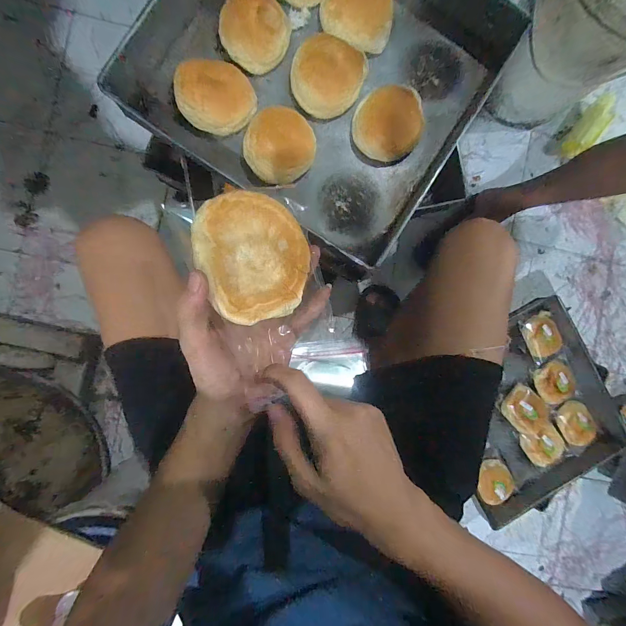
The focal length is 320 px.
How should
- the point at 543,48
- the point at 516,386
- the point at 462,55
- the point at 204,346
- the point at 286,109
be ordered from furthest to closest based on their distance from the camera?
the point at 516,386 > the point at 543,48 > the point at 462,55 > the point at 286,109 > the point at 204,346

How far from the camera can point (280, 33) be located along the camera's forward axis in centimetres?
42.6

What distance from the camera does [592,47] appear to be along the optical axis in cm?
57.9

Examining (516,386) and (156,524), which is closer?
(156,524)

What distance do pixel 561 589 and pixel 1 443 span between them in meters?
1.285

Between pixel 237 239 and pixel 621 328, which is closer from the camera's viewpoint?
pixel 237 239

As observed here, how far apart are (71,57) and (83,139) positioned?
0.607 feet

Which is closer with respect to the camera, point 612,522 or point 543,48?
point 543,48

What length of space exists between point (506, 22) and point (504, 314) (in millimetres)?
395

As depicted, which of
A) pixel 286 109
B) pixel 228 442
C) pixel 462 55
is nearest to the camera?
pixel 228 442

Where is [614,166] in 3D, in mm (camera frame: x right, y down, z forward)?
(515, -250, 548)

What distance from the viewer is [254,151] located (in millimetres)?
421

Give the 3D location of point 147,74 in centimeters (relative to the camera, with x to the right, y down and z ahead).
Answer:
(-22.1, -31.7, 42.7)

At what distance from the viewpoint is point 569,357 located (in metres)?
0.762

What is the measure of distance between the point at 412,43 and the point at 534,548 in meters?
1.154

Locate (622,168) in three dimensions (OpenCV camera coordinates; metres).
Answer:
(0.520, -0.242, 0.539)

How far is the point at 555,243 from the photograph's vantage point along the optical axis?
0.845 m

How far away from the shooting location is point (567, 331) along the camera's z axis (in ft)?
2.453

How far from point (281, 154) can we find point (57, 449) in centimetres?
65.6

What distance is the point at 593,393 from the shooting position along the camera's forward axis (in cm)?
76.4

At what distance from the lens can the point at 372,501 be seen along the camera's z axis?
0.226 m

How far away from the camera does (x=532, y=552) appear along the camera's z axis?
0.835 meters

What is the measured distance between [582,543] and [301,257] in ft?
3.663
